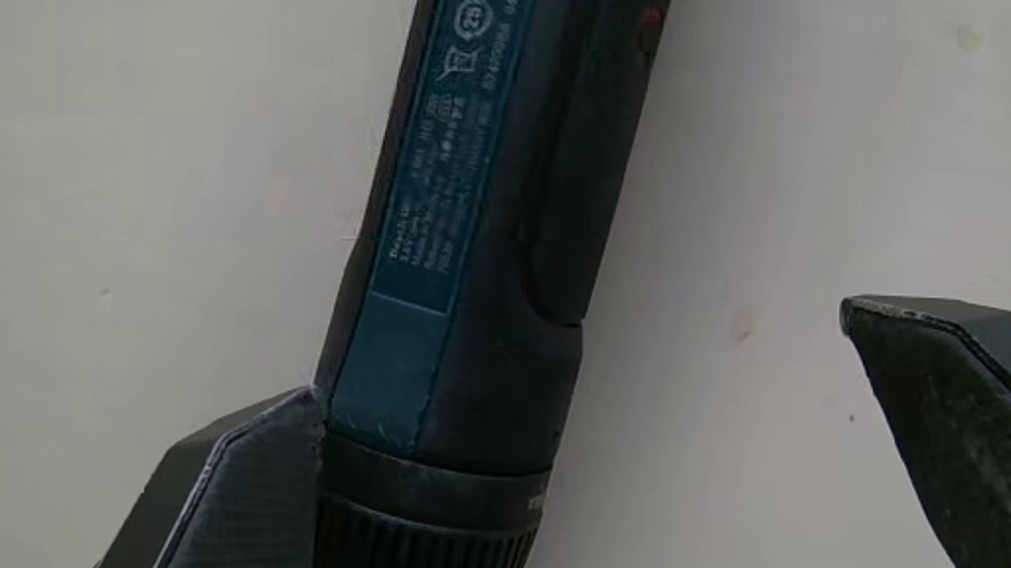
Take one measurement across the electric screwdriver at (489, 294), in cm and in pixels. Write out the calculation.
Actual size ≈ 3.4 cm
Endpoints: (352, 257), (581, 319)
Apparent size = √((581 − 352)² + (319 − 257)²) = 237 px
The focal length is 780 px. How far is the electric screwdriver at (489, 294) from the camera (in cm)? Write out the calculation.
Depth = focal length × actual size / apparent size = 780 × 3.4 / 237 = 11.2 cm
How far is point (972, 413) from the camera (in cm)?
7.4
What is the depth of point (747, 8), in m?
0.123
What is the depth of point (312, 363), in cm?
13.2
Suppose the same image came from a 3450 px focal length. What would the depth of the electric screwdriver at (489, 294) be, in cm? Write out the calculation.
Depth = focal length × actual size / apparent size = 3450 × 3.4 / 237 = 49.5 cm
